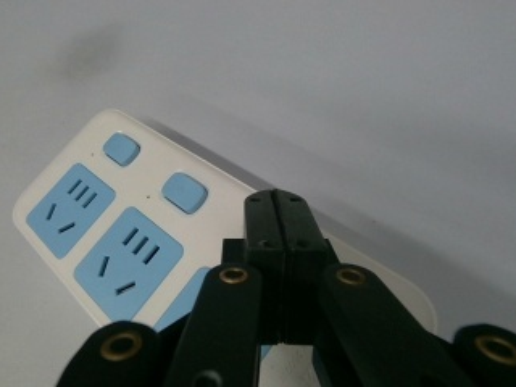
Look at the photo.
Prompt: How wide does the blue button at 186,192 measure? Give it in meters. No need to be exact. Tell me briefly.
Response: About 0.01 metres, judging by the image.

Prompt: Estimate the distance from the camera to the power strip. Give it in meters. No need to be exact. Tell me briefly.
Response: 0.14 metres.

